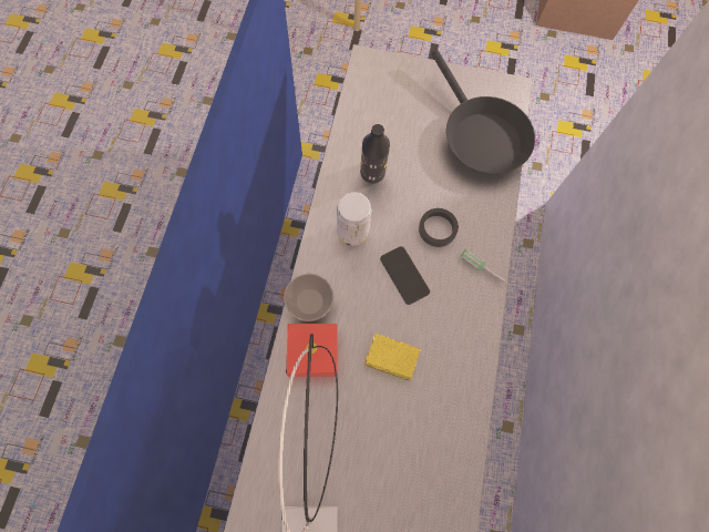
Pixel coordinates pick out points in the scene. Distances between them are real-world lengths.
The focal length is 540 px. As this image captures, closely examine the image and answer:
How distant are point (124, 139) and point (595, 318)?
1.92 m

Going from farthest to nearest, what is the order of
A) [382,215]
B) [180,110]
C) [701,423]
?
1. [180,110]
2. [382,215]
3. [701,423]

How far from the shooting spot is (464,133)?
149.6cm

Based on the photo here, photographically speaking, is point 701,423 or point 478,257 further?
point 478,257

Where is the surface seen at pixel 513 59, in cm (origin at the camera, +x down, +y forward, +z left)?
(-93.8, 246.8, -72.2)

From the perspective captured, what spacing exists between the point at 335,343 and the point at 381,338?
111 mm

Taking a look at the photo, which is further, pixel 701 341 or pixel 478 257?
pixel 478 257

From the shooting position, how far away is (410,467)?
47.46 inches

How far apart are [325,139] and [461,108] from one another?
92.1 centimetres

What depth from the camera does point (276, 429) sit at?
122.5 cm

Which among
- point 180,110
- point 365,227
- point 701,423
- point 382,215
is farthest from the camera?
point 180,110

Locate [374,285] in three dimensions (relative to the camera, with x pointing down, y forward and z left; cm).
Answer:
(4.8, 134.6, -5.1)

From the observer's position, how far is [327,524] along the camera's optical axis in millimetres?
1135

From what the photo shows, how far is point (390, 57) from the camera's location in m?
1.58

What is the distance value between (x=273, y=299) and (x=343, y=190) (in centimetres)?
76.0

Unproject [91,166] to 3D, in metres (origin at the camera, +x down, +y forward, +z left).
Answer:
(-0.406, 2.226, 1.078)

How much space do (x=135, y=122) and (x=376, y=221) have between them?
4.656 ft

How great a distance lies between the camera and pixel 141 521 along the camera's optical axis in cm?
123.4

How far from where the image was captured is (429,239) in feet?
4.48

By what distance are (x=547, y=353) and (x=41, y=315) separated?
1820mm

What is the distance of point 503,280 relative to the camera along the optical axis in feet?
4.40

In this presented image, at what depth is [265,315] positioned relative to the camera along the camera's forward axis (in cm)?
203.6

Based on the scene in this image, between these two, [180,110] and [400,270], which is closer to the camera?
[400,270]
